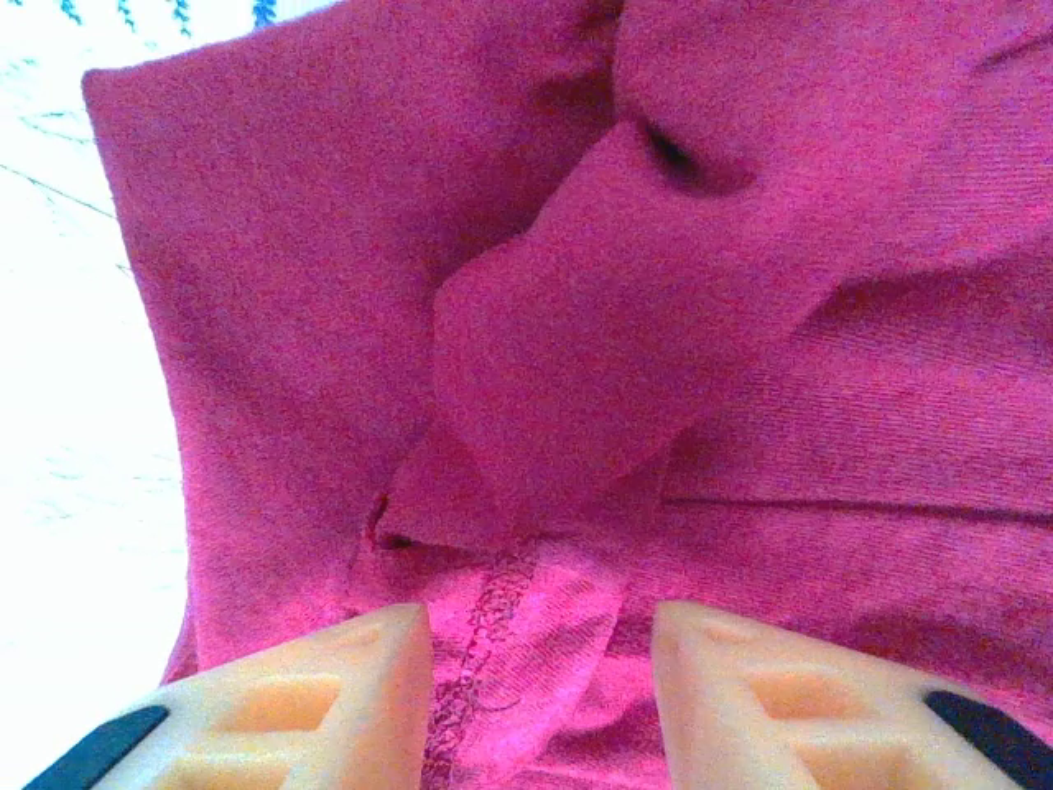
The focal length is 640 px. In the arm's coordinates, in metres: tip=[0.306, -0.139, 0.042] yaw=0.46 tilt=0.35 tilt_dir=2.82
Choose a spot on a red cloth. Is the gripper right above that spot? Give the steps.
Red cloth: at (561, 325)
Where the gripper would land: (570, 573)
Offset right in the picture: about 0.001 m
Offset up in the picture: about 0.044 m
Picture right, in the arm's axes = (cos(yaw), sin(yaw)) = (cos(0.46), sin(0.46)) = (0.896, 0.444)
Picture up, in the arm's axes = (-sin(yaw), cos(yaw)) = (-0.444, 0.896)
Move = offset right * picture right + offset up * picture up = 0.001 * (0.896, 0.444) + 0.044 * (-0.444, 0.896) = (-0.019, 0.040) m
Goal = tip + move = (0.306, -0.139) + (-0.019, 0.040) = (0.287, -0.099) m
Distance to move = sqrt((-0.019)^2 + 0.040^2) = 0.044 m
Lined up (within 0.02 m)? 0.044 >= 0.02, so no
